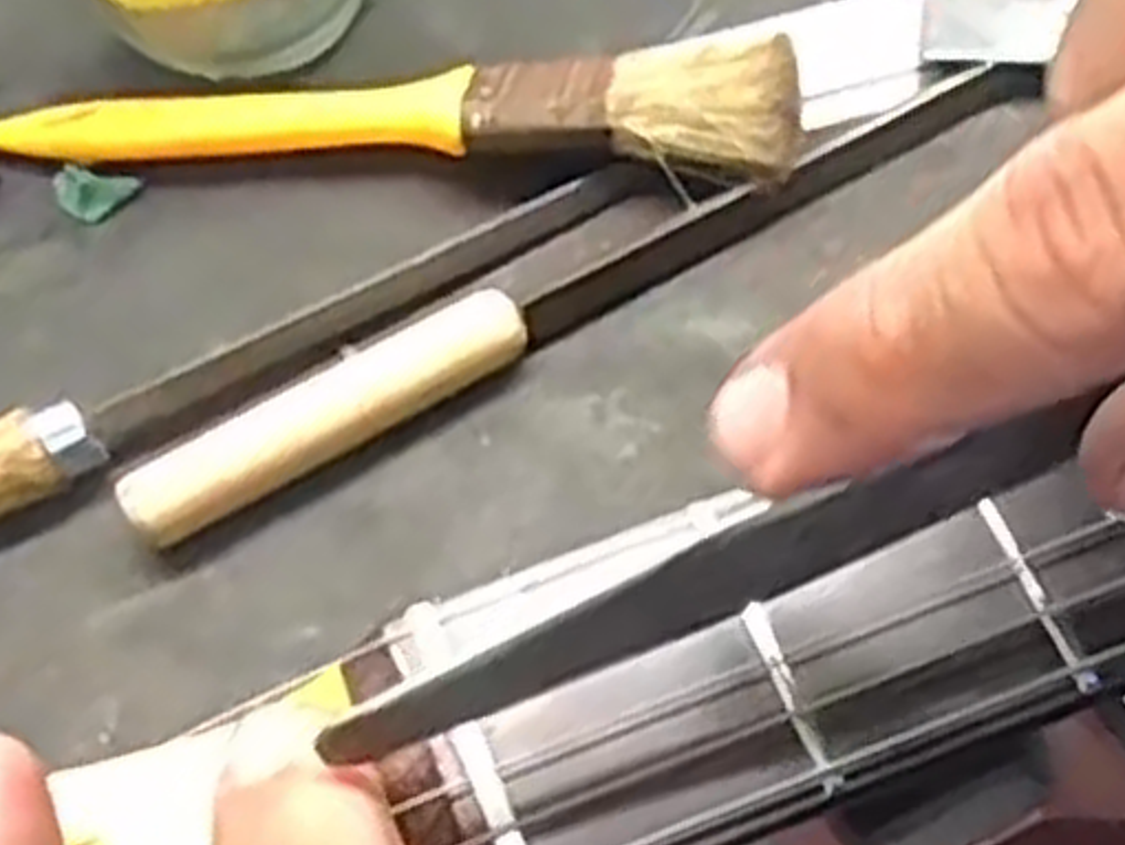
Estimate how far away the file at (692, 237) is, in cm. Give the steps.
Endpoints: (125, 523), (991, 67)
Physical span ≈ 21.3 cm
Apparent span = √((991 - 125)² + (523 - 67)²) = 979 px
Focal length ≈ 1560 px
Distance from the camera = focal length × physical span / apparent span = 1560 × 21.3 / 979 = 33.9 cm
